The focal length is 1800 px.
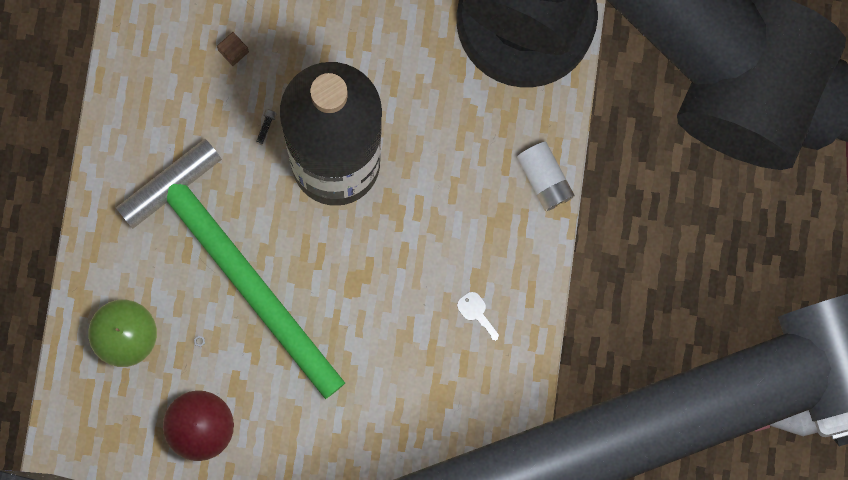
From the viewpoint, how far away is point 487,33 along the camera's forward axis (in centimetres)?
177.0

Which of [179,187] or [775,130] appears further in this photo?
[179,187]

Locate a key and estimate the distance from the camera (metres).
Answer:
(476, 311), 1.762 metres

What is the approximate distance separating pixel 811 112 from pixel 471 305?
0.42 m

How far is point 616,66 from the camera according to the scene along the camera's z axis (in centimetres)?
273.9

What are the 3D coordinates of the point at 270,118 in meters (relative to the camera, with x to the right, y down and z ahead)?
(-0.151, -0.120, 1.778)

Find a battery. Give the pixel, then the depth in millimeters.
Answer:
(545, 176), 1753 millimeters

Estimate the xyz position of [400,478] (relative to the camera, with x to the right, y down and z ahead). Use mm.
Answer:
(-16, 166, 1254)

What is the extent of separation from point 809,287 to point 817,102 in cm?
124.3

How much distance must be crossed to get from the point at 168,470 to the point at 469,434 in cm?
29.2

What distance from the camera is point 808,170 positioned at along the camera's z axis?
8.939 ft

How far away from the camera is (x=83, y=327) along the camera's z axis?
5.746ft

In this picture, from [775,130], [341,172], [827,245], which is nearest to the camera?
[775,130]

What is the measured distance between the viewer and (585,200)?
106.60 inches

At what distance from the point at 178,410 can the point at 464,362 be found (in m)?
0.28

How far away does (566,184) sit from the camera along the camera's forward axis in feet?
5.77

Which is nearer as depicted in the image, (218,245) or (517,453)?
(517,453)

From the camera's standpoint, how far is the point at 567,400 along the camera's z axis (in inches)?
104.88

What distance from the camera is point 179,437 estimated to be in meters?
1.68
